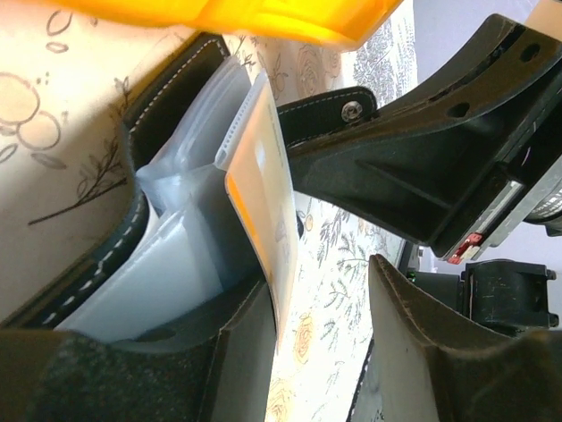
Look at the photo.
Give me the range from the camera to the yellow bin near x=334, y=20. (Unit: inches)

Around 5.6in.

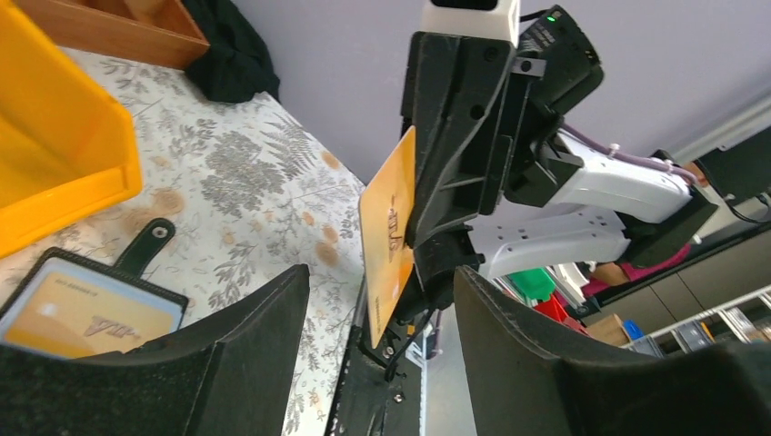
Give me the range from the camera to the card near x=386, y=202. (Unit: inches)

Around 5.8in.

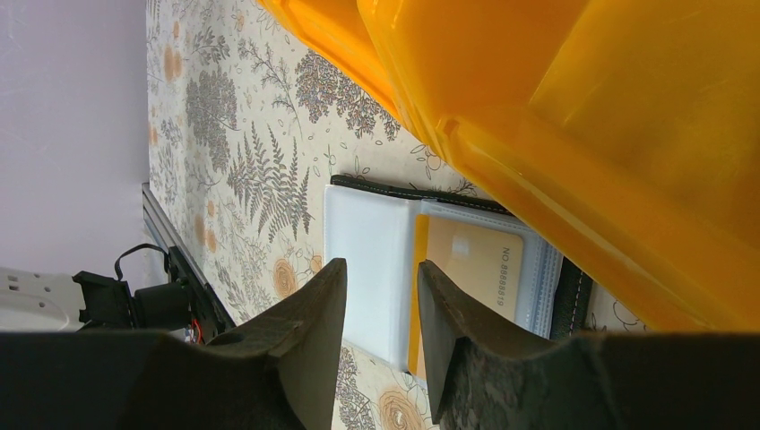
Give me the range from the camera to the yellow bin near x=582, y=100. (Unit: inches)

Around 5.3in.

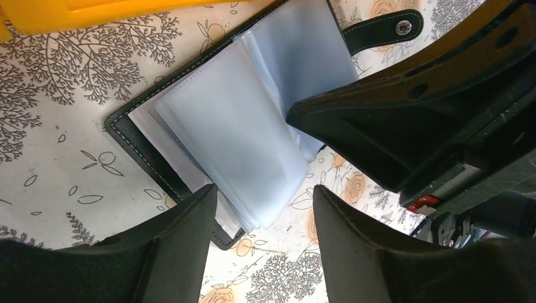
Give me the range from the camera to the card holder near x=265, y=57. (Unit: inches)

Around 6.4in.

